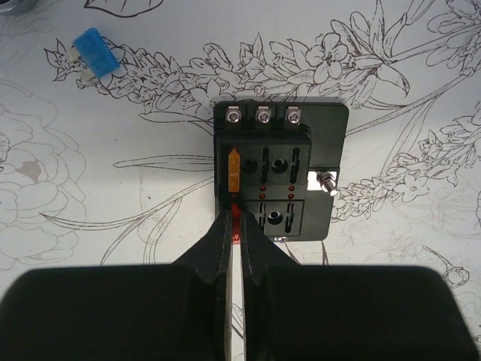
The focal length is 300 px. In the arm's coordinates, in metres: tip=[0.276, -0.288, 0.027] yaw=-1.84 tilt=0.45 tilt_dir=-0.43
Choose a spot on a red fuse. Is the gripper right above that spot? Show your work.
Red fuse: pixel (236, 218)
Spot straight below the gripper: (226, 192)
Gap right in the picture ≈ 0.002 m
Gap up in the picture ≈ 0.010 m (measured parallel to the ground, though from here the point appears below the landing spot)
Picture right, in the arm's axes = (cos(yaw), sin(yaw)) = (cos(-1.84), sin(-1.84)) = (-0.266, -0.964)
Picture up, in the arm's axes = (-sin(yaw), cos(yaw)) = (0.964, -0.266)
Move = gap right × picture right + gap up × picture up = 0.002 × (-0.266, -0.964) + 0.010 × (0.964, -0.266) = (0.009, -0.005) m
New position = tip + move = (0.276, -0.288) + (0.009, -0.005) = (0.285, -0.293) m
Length of the move = √(0.009² + (-0.005)²) = 0.010 m
Lined up (within 0.02 m)? 0.010 < 0.02, so yes
